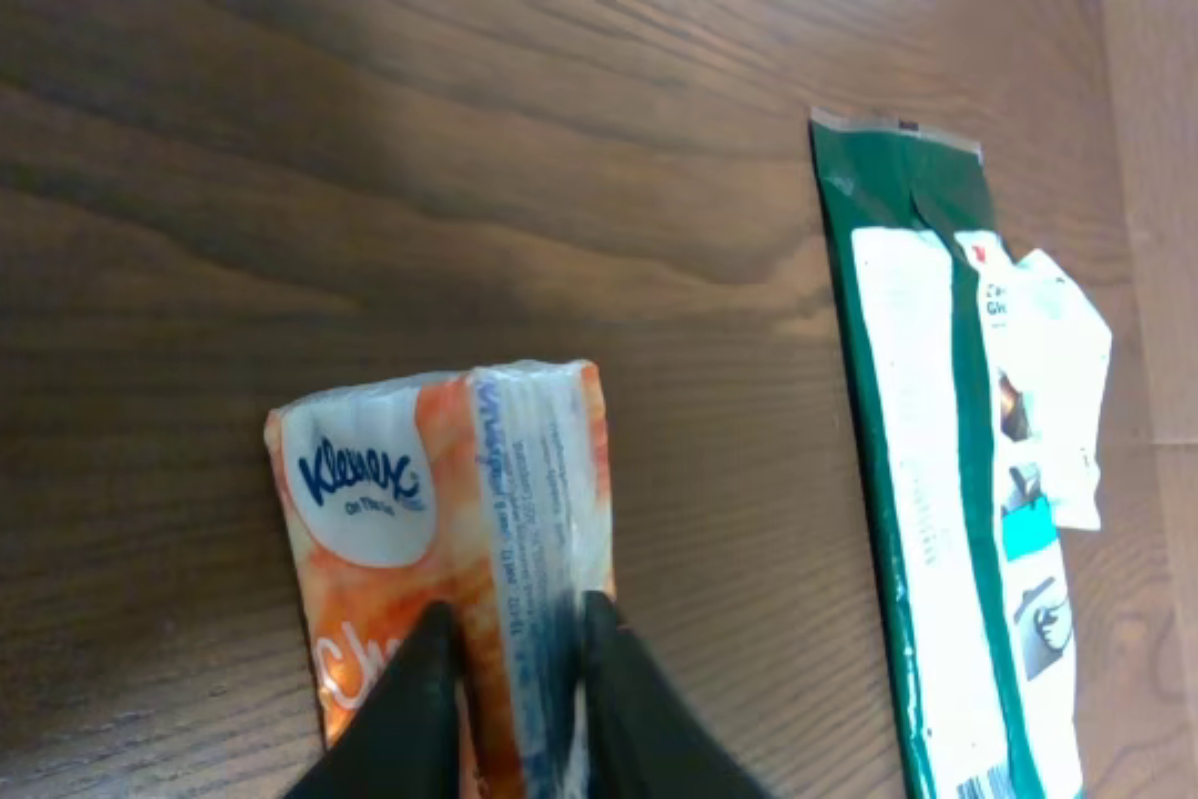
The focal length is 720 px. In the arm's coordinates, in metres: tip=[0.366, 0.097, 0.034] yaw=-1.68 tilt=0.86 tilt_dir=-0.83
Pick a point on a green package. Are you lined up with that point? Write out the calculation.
Green package: pixel (926, 276)
Spot straight below the gripper: (502, 660)
Error right in the picture: about 0.215 m
Error up in the picture: about 0.109 m
Picture right, in the arm's axes = (cos(yaw), sin(yaw)) = (cos(-1.68), sin(-1.68)) = (-0.109, -0.994)
Picture up, in the arm's axes = (-sin(yaw), cos(yaw)) = (0.994, -0.109)
Move = error right * picture right + error up * picture up = 0.215 * (-0.109, -0.994) + 0.109 * (0.994, -0.109) = (0.085, -0.226) m
Goal = tip + move = (0.366, 0.097) + (0.085, -0.226) = (0.451, -0.129) m
Length of the move = sqrt(0.085^2 + (-0.226)^2) = 0.241 m
Lined up (within 0.02 m)? 0.241 >= 0.02, so no
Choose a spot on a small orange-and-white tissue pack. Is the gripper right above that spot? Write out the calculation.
Small orange-and-white tissue pack: pixel (438, 467)
Spot straight below the gripper: (502, 660)
Error right in the picture: about -0.013 m
Error up in the picture: about 0.025 m
Picture right, in the arm's axes = (cos(yaw), sin(yaw)) = (cos(-1.68), sin(-1.68)) = (-0.109, -0.994)
Picture up, in the arm's axes = (-sin(yaw), cos(yaw)) = (0.994, -0.109)
Move = error right * picture right + error up * picture up = -0.013 * (-0.109, -0.994) + 0.025 * (0.994, -0.109) = (0.026, 0.010) m
Goal = tip + move = (0.366, 0.097) + (0.026, 0.010) = (0.392, 0.107) m
Length of the move = sqrt(0.026^2 + 0.010^2) = 0.028 m
Lined up (within 0.02 m)? 0.028 >= 0.02, so no
